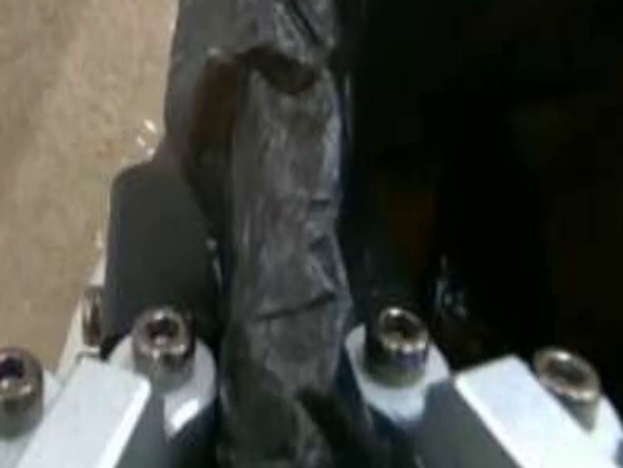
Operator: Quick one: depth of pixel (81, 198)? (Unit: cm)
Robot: 51.6 centimeters
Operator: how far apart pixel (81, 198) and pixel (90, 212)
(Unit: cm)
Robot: 1.0 centimeters
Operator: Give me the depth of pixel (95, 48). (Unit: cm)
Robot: 55.7 centimeters
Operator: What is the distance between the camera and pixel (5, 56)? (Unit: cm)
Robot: 53.5 centimeters
